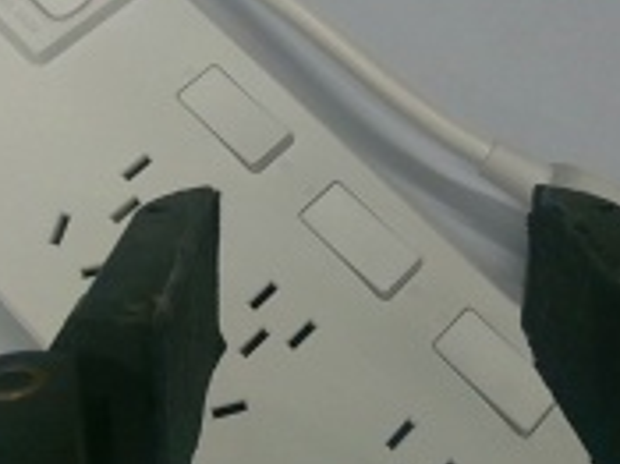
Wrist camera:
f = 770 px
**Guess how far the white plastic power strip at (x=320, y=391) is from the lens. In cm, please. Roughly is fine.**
18 cm

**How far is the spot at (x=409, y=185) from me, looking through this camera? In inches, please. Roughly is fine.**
9 in

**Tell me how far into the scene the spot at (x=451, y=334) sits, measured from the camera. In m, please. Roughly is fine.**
0.18 m

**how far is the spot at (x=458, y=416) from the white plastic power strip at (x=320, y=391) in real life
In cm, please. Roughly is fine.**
3 cm

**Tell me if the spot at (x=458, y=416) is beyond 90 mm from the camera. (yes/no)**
yes

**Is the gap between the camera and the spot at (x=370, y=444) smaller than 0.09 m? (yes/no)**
no

